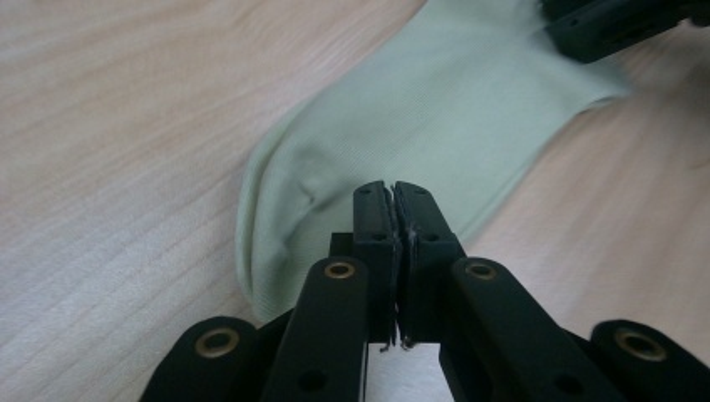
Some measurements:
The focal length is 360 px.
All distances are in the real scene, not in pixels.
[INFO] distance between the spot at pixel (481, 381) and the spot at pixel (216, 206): 9.3 cm.
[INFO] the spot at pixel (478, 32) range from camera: 15.9 cm.
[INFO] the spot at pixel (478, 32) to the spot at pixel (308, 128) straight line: 9.4 cm.
